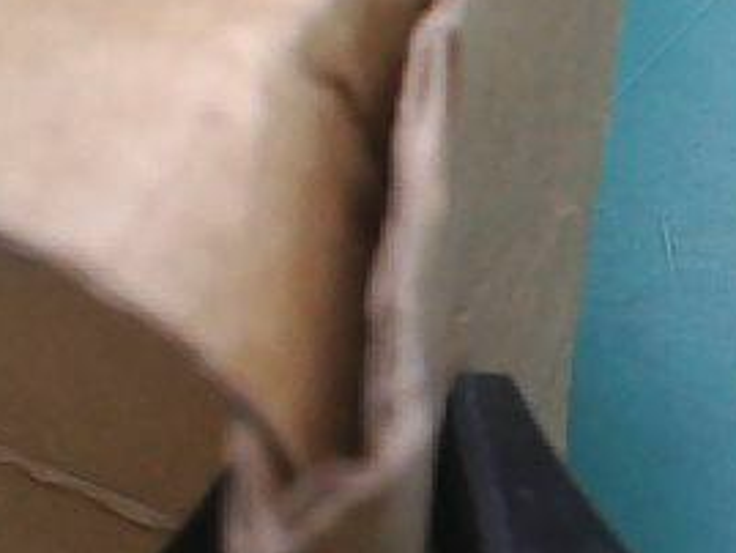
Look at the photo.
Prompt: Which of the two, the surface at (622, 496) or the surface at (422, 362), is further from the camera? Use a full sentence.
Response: Of the surface at (622, 496) and the surface at (422, 362), the camera is farther from the surface at (622, 496).

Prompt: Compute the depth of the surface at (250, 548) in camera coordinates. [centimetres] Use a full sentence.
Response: From the viewpoint of this photo, the surface at (250, 548) is 9.0cm away.

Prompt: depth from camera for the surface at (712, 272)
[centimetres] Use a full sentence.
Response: From the lens, the surface at (712, 272) is about 24.7cm away.

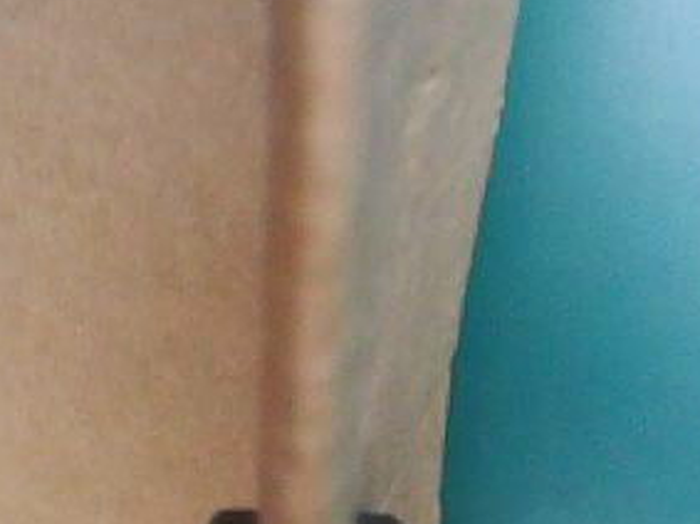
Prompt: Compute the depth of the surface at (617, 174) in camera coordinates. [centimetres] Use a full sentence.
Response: From the viewpoint of this photo, the surface at (617, 174) is 18.5cm away.

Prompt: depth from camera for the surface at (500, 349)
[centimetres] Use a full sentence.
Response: From the lens, the surface at (500, 349) is about 19.1cm away.

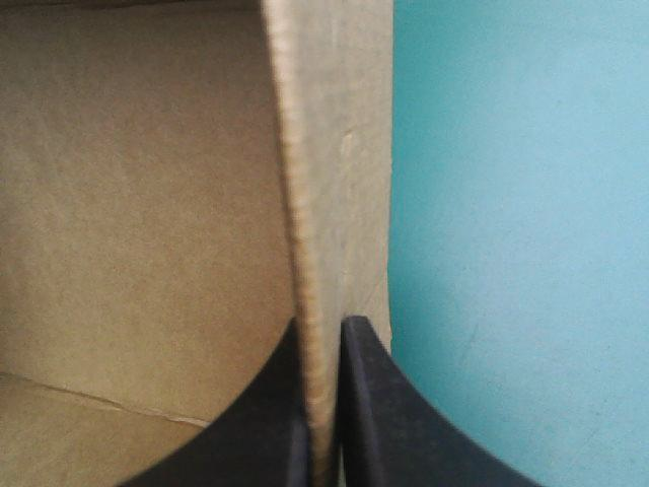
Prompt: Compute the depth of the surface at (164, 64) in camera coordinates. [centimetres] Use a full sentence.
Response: From the viewpoint of this photo, the surface at (164, 64) is 19.7cm away.

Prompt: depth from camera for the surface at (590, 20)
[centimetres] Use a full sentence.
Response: From the lens, the surface at (590, 20) is about 37.7cm away.

